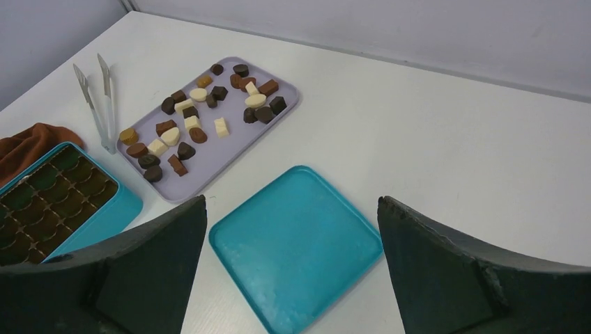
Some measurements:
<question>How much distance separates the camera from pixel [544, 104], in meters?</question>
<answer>0.485 meters</answer>
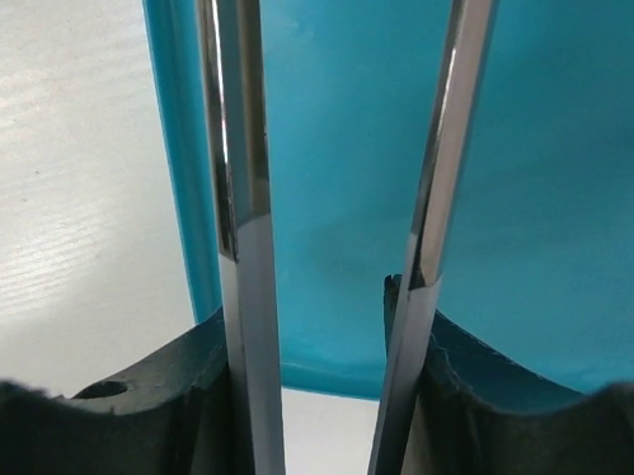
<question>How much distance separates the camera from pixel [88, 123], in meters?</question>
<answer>0.162 meters</answer>
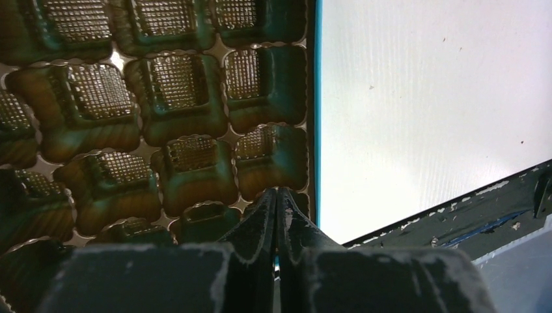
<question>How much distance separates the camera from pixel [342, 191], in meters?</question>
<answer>0.253 meters</answer>
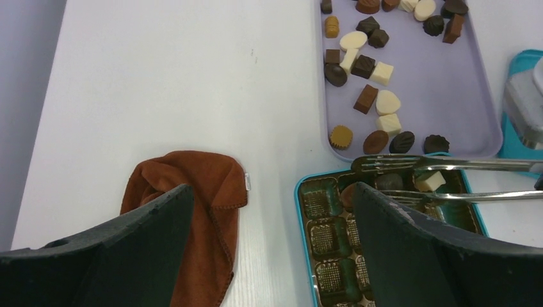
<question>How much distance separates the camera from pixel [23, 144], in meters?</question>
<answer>0.411 meters</answer>
